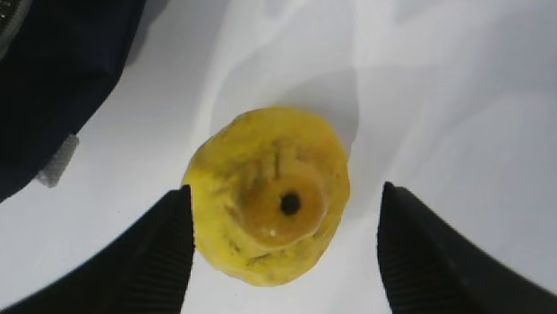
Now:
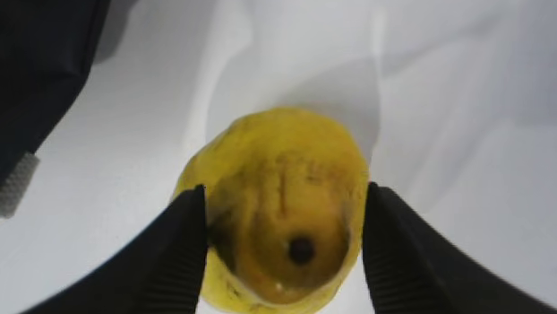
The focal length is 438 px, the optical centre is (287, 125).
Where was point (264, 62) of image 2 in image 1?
[263, 69]
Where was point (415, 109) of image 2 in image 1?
[388, 111]
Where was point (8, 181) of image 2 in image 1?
[55, 156]
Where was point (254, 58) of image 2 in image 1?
[254, 66]
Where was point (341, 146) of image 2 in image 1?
[326, 137]
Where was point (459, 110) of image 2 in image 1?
[424, 112]
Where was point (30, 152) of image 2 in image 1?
[73, 133]
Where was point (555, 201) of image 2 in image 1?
[504, 189]
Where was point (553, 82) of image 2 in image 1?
[501, 89]
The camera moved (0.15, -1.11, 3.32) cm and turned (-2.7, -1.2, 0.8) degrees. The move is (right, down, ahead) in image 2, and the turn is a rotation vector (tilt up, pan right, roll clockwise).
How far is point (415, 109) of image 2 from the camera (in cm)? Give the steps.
In image 1: (388, 111)
Lens distortion: small
Without the rotation = (388, 111) rotated by (2.7, 1.2, -0.8) degrees = (398, 89)
Disparity in y = 89 - 109 = -20 px
Pixels from centre = 89 - 125 = -36 px
Depth = (focal length * move down - pixels from centre * move ahead) / disparity = (438 * (-1.11) - (-36) * 3.32) / (-20) = (-486.18 - (-119.52)) / (-20) = -366.66 / (-20) = 18.3 cm
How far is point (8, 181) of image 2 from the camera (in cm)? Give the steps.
In image 1: (55, 156)
Lens distortion: small
Without the rotation = (55, 156) rotated by (2.7, 1.2, -0.8) degrees = (67, 138)
Disparity in x = 67 - 8 = 59 px
Pixels from centre = 67 - 287 = -220 px
Depth = (focal length * move right - pixels from centre * move ahead) / disparity = (438 * 0.15 - (-220) * 3.32) / 59 = (65.7 - (-730.4)) / 59 = 796.1 / 59 = 13.5 cm
